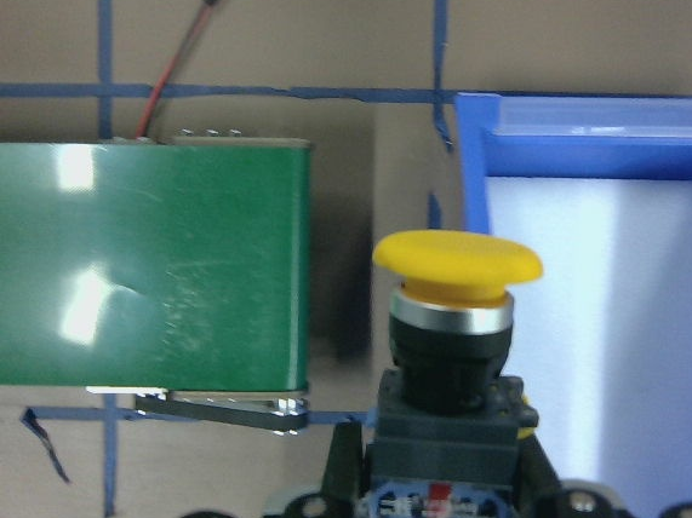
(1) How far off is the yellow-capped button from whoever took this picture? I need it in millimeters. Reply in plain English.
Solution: The yellow-capped button sits about 137 mm away.
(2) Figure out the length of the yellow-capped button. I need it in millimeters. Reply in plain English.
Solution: About 42 mm, I think.
